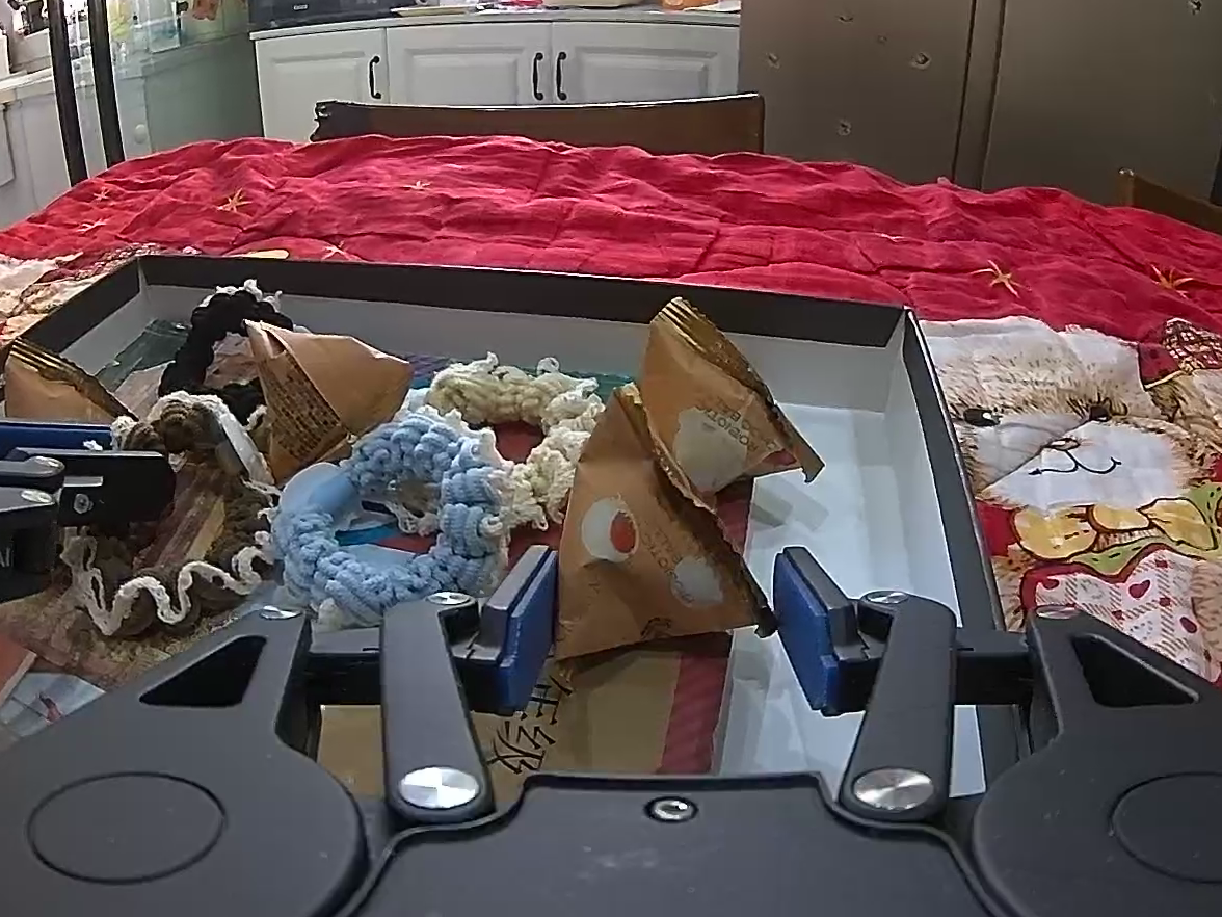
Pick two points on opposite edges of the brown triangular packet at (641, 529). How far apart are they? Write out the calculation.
Actual span: about 4.8 cm
Edge pixels: (617, 391), (660, 637)
Span in the image = sqrt((660 - 617)^2 + (637 - 391)^2) = 250 px
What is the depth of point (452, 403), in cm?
22.0
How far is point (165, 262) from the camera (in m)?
0.281
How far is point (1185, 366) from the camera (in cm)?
29.1
